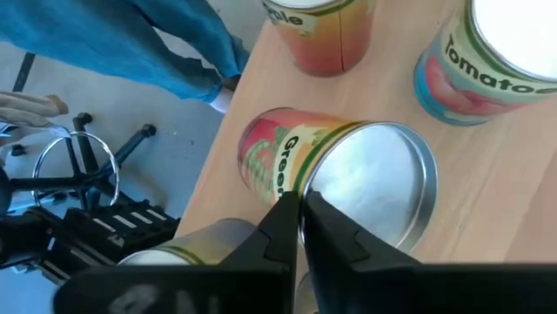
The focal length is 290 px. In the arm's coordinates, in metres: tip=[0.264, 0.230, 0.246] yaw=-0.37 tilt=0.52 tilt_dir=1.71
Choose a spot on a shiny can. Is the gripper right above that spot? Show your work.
Shiny can: pixel (362, 161)
Where the gripper would land: (332, 193)
Offset right in the image: about 0.021 m
Offset up in the image: about 0.017 m
Image right, in the arm's axes = (cos(yaw), sin(yaw)) = (cos(-0.37), sin(-0.37)) = (0.932, -0.362)
Image up, in the arm's axes = (-sin(yaw), cos(yaw)) = (0.362, 0.932)
Move = offset right * image right + offset up * image up = 0.021 * (0.932, -0.362) + 0.017 * (0.362, 0.932) = (0.026, 0.008) m
Goal = tip + move = (0.264, 0.230) + (0.026, 0.008) = (0.290, 0.238) m
Length of the move = sqrt(0.026^2 + 0.008^2) = 0.027 m
Lined up (within 0.02 m)? 0.027 >= 0.02, so no
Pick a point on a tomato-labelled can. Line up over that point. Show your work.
Tomato-labelled can: pixel (486, 71)
Where the gripper would land: (332, 193)
Offset right in the image: about 0.074 m
Offset up in the image: about 0.055 m
Image right, in the arm's axes = (cos(yaw), sin(yaw)) = (cos(-0.37), sin(-0.37)) = (0.932, -0.362)
Image up, in the arm's axes = (-sin(yaw), cos(yaw)) = (0.362, 0.932)
Move = offset right * image right + offset up * image up = 0.074 * (0.932, -0.362) + 0.055 * (0.362, 0.932) = (0.089, 0.024) m
Goal = tip + move = (0.264, 0.230) + (0.089, 0.024) = (0.353, 0.254) m
Length of the move = sqrt(0.089^2 + 0.024^2) = 0.092 m
Lined up before the move (within 0.02 m)? 0.092 >= 0.02, so no
